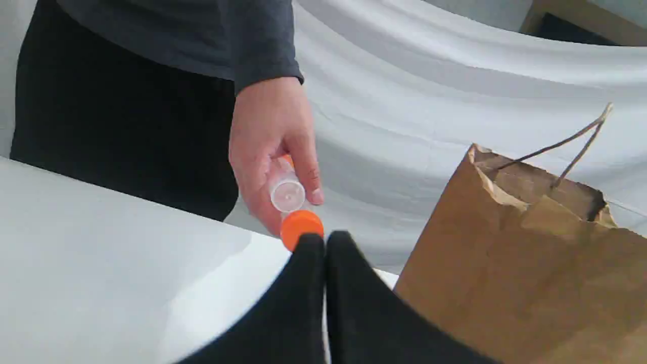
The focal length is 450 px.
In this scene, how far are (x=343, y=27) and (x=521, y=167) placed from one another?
871 mm

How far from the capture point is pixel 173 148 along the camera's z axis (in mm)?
738

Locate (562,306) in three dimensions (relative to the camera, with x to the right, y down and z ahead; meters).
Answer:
(0.145, 0.090, 0.272)

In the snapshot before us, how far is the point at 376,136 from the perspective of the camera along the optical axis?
4.368 ft

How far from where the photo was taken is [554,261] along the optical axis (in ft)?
0.923

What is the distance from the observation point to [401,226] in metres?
1.462

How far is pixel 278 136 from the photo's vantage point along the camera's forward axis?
1.305ft

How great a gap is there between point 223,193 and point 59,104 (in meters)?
0.286

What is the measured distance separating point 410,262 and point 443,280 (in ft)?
0.146

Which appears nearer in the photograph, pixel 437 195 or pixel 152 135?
pixel 152 135

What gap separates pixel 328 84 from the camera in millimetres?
1279

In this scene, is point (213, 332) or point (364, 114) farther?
point (364, 114)

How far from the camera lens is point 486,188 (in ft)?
1.136

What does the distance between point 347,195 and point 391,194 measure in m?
0.137

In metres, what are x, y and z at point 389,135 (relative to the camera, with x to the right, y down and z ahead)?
(0.210, -0.058, 1.339)

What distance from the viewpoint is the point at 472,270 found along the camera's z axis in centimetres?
33.0

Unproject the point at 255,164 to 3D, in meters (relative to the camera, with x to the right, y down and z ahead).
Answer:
(-0.054, 0.007, 0.392)

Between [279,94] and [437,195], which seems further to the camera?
[437,195]

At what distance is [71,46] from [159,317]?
0.423 m

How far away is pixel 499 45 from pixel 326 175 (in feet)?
1.966

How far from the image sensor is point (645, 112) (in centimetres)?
134.7

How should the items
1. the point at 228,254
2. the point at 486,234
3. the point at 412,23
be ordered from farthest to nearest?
the point at 412,23, the point at 228,254, the point at 486,234

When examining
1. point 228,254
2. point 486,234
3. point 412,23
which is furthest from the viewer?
point 412,23
